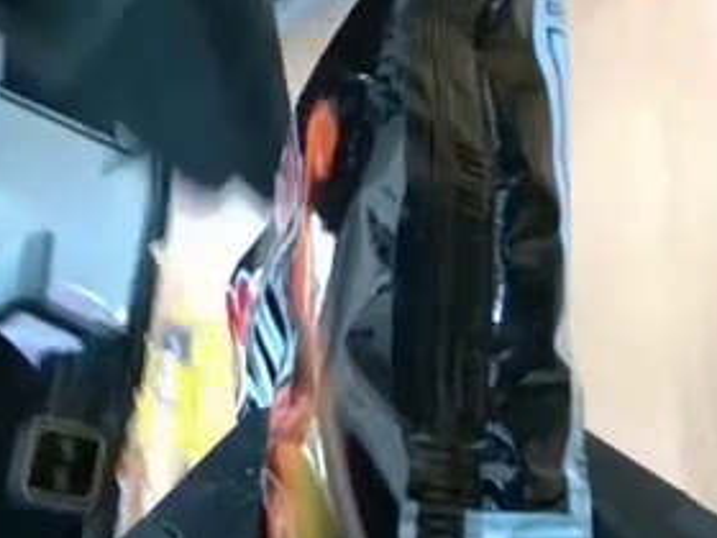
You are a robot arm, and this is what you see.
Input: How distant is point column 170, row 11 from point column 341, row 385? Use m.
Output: 0.096 m
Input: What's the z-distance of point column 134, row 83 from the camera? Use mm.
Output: 155 mm
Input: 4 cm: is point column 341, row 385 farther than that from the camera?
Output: yes
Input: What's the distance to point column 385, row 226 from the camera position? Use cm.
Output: 8.0 cm
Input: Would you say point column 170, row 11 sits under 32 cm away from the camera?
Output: yes
